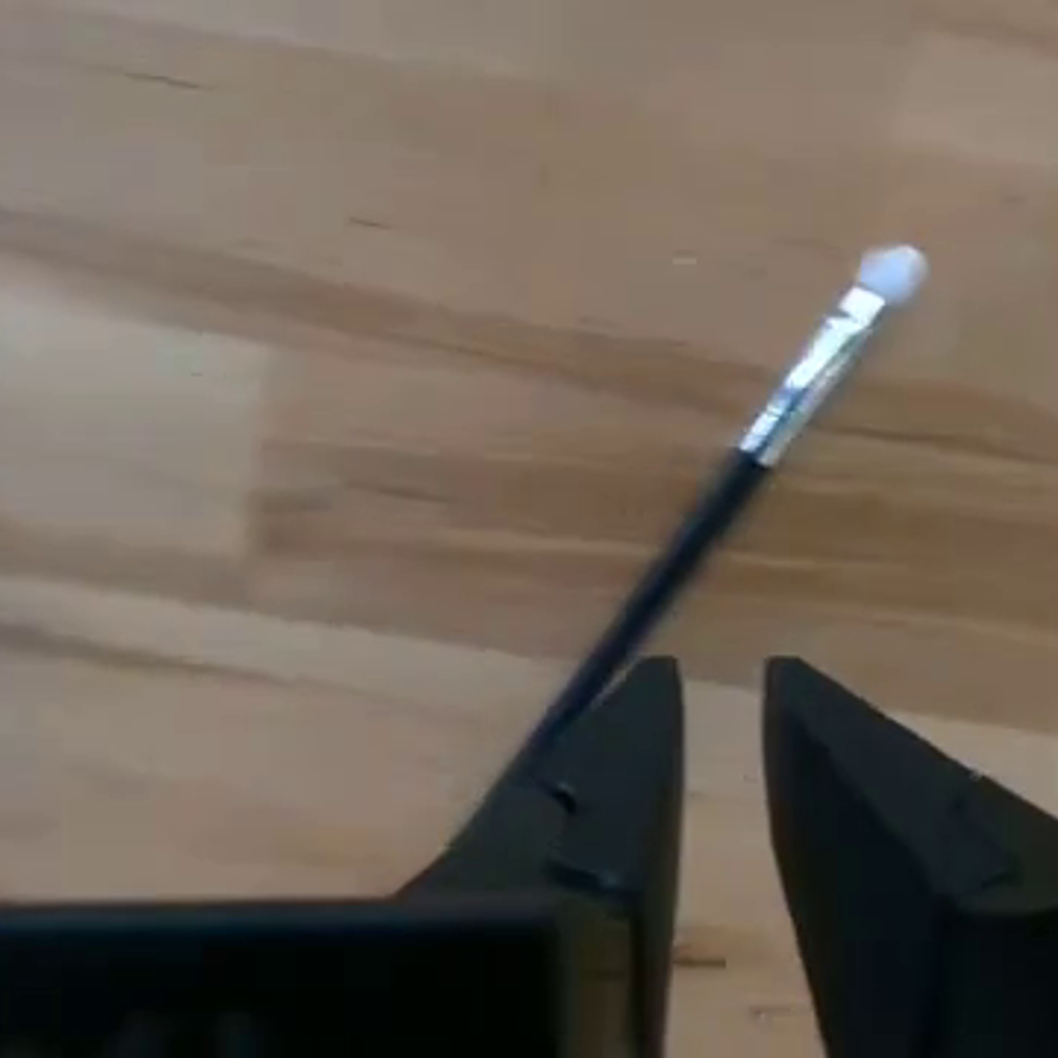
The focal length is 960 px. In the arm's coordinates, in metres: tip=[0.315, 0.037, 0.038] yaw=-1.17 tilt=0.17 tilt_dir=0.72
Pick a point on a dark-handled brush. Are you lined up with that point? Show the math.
Dark-handled brush: pixel (730, 486)
Where the gripper would land: (724, 578)
Gap right in the image ≈ 0.001 m
Gap up in the image ≈ 0.015 m
Image right, in the arm's axes = (cos(yaw), sin(yaw)) = (cos(-1.17), sin(-1.17)) = (0.390, -0.921)
Image up, in the arm's axes = (-sin(yaw), cos(yaw)) = (0.921, 0.390)
Move = gap right × image right + gap up × image up = 0.001 × (0.390, -0.921) + 0.015 × (0.921, 0.390) = (0.014, 0.005) m
New position = tip + move = (0.315, 0.037) + (0.014, 0.005) = (0.329, 0.042) m
Distance to move = √(0.014² + 0.005²) = 0.015 m
Lined up (within 0.02 m)? 0.015 < 0.02, so yes
